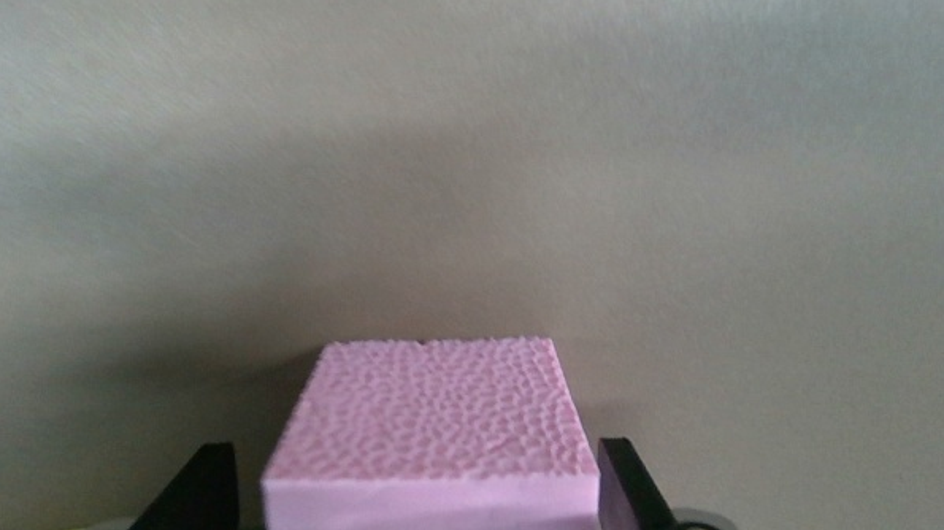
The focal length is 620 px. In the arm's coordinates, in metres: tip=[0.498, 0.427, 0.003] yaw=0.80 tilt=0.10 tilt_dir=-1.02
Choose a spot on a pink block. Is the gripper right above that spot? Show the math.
Pink block: pixel (432, 433)
Where the gripper would land: (420, 433)
Gap right in the picture ≈ 0.007 m
Gap up in the picture ≈ 0.027 m
Picture right, in the arm's axes = (cos(yaw), sin(yaw)) = (cos(0.80), sin(0.80)) = (0.697, 0.717)
Picture up, in the arm's axes = (-sin(yaw), cos(yaw)) = (-0.717, 0.697)
Move = gap right * picture right + gap up * picture up = 0.007 * (0.697, 0.717) + 0.027 * (-0.717, 0.697) = (-0.014, 0.024) m
Goal = tip + move = (0.498, 0.427) + (-0.014, 0.024) = (0.484, 0.451) m
Length of the move = sqrt((-0.014)^2 + 0.024^2) = 0.028 m
Lined up (within 0.02 m)? 0.028 >= 0.02, so no
